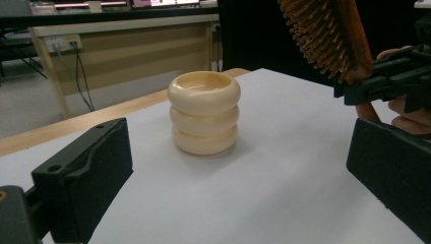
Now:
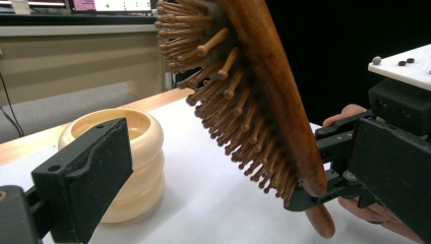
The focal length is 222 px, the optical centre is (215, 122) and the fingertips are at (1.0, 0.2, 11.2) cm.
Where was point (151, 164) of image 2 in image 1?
[230, 112]
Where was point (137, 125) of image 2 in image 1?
[215, 85]
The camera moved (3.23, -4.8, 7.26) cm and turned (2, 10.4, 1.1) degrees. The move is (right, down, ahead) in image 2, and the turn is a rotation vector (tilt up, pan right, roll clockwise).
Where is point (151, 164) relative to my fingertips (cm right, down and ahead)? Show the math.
Match in image 1: (230, 112)
Lens distortion: small
Without the rotation = (230, 112) rotated by (-2, -10.4, -1.1) degrees = (189, 120)
Disparity in y = 120 - 164 = -44 px
Pixels from centre = 120 - 122 = -2 px
Depth = (focal length · move down - pixels from centre · move ahead) / disparity = (222 · (-4.8) - (-2) · 7.26) / (-44) = (-1065.6 - (-14.52)) / (-44) = -1051.08 / (-44) = 23.9 cm
Right of the camera = (x - centre x) · depth / focal length = (151 - 215) · 23.9 / 222 = -6.9 cm
Down from the camera = (y - centre y) · depth / focal length = (164 - 122) · 23.9 / 222 = 4.5 cm
Offset = (right, down, depth) - fingertips = (-6.9, 4.5, 23.9) - (1.0, 0.2, 11.2) = (-7.9, 4.3, 12.7) cm
Would the fingertips close on that exact spot? no
